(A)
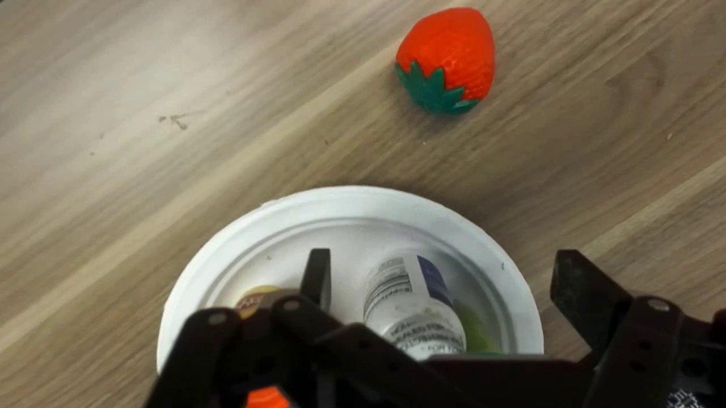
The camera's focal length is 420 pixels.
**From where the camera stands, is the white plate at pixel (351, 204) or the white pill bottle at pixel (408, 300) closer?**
white pill bottle

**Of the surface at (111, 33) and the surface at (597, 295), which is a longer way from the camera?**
surface at (111, 33)

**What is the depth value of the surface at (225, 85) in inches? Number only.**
8.4

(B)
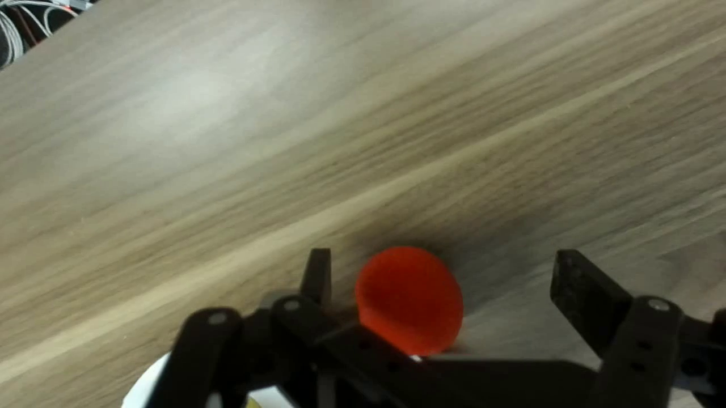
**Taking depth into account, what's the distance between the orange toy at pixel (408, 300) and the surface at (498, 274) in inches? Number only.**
2.2

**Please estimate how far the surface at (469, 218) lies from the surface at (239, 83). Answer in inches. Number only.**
4.6

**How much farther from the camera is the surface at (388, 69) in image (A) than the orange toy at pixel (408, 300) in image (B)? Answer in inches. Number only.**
2.2

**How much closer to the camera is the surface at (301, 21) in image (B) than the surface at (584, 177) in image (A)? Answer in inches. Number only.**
2.7

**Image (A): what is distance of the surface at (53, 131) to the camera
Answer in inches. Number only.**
8.4

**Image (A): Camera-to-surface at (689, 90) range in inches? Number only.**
8.9

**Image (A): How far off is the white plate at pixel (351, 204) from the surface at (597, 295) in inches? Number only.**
4.6

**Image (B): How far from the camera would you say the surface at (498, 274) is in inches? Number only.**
7.5

